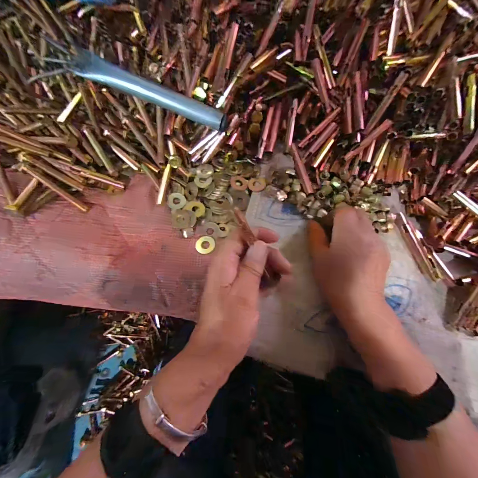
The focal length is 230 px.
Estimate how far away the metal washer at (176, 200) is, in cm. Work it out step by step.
Edge pixels: (167, 201), (186, 201)
True size ≈ 2.7 cm
Apparent size = 186 - 167 = 19 px
Depth = focal length · true size / apparent size = 230 · 2.7 / 19 = 32.7 cm
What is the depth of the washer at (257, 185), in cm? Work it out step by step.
Edge pixels: (247, 184), (266, 184)
True size ≈ 2.6 cm
Apparent size = 266 - 247 = 19 px
Depth = focal length · true size / apparent size = 230 · 2.6 / 19 = 31.5 cm
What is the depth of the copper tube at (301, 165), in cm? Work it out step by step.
Edge pixels: (291, 144), (310, 193)
True size ≈ 7.3 cm
Apparent size = √((310 - 291)² + (193 - 144)²) = 53 px
Depth = focal length · true size / apparent size = 230 · 7.3 / 53 = 31.7 cm
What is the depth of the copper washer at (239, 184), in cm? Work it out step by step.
Edge pixels: (230, 183), (247, 183)
True size ≈ 2.4 cm
Apparent size = 247 - 230 = 17 px
Depth = focal length · true size / apparent size = 230 · 2.4 / 17 = 32.5 cm
